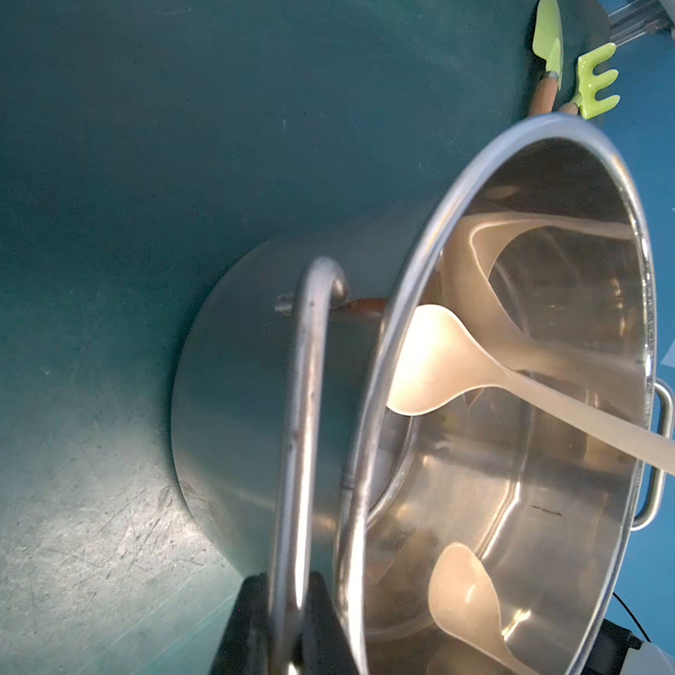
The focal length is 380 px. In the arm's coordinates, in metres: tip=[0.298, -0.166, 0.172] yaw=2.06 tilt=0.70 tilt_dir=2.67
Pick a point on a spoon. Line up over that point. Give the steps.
Spoon: at (465, 606)
Going straight down, the gripper lands at: (140, 417)
Error right in the picture ≈ 0.178 m
Error up in the picture ≈ -0.124 m
Picture right, in the arm's axes = (cos(yaw), sin(yaw)) = (cos(2.06), sin(2.06)) = (-0.470, 0.883)
Picture up, in the arm's axes = (-sin(yaw), cos(yaw)) = (-0.883, -0.470)
Move = error right · picture right + error up · picture up = 0.178 · (-0.470, 0.883) + (-0.124) · (-0.883, -0.470) = (0.026, 0.215) m
New position = tip + move = (0.298, -0.166) + (0.026, 0.215) = (0.324, 0.049) m
Distance to move = √(0.026² + 0.215²) = 0.217 m
Lined up before the move (within 0.02 m)? 0.217 ≥ 0.02, so no
